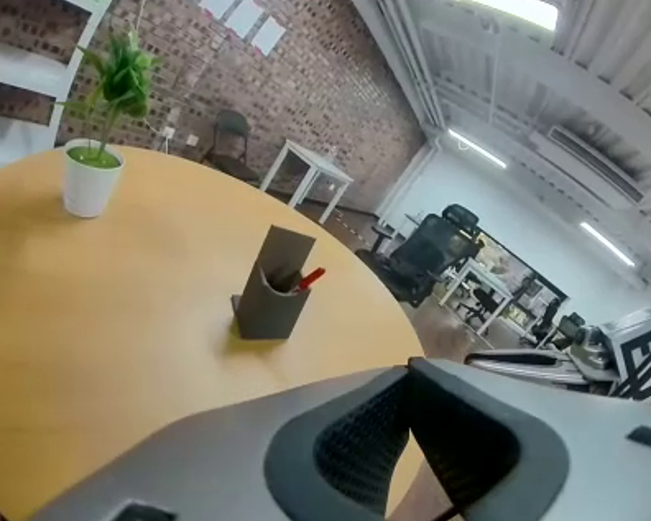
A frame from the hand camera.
**Seen from the camera, which is farther off, the spot at pixel column 249, row 319 or the spot at pixel column 492, row 196?**
the spot at pixel column 492, row 196

**Okay, how far behind the spot at pixel column 521, row 36 does the spot at pixel column 359, row 171 sit?**
2.94 meters

**What's farther from the viewpoint: the spot at pixel column 559, row 355 or the spot at pixel column 438, row 101?**
the spot at pixel column 438, row 101

**Give me the depth of the spot at pixel column 350, row 170.**
3.96 meters

**Determine the distance from the spot at pixel column 438, row 101 to the spot at pixel column 492, row 196.**
2.06 meters

